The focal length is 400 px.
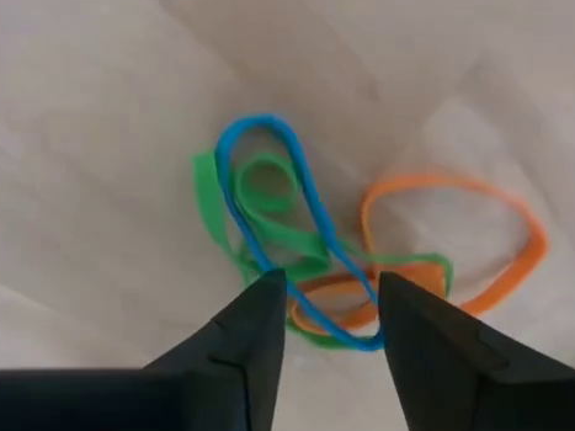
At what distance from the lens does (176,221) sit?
119mm

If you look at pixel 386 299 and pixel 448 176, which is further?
pixel 448 176

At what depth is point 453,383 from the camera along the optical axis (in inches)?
2.60

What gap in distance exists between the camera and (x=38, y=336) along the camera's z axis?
0.429ft

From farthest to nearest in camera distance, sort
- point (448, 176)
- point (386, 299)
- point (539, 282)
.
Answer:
point (539, 282) > point (448, 176) > point (386, 299)

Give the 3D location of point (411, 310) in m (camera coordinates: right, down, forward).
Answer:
(0.026, 0.020, 0.082)

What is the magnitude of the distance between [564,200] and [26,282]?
173 millimetres

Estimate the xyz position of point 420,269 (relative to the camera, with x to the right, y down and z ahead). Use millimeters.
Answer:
(44, 18, 131)

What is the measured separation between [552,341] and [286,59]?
14.9 centimetres

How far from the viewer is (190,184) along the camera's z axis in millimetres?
115

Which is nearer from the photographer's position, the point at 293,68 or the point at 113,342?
the point at 293,68

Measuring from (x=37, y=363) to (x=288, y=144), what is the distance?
0.368 ft

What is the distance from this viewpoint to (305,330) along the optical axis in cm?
13.7

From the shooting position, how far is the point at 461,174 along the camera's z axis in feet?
0.40

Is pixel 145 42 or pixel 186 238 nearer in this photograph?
pixel 145 42

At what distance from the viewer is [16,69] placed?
9.9cm

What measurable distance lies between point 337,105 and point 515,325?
111mm

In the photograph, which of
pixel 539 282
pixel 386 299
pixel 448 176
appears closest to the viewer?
pixel 386 299

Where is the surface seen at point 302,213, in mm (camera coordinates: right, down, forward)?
(5, -1, 121)

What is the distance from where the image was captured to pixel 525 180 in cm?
12.5

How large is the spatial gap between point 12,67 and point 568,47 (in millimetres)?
146

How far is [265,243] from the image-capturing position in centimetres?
12.4
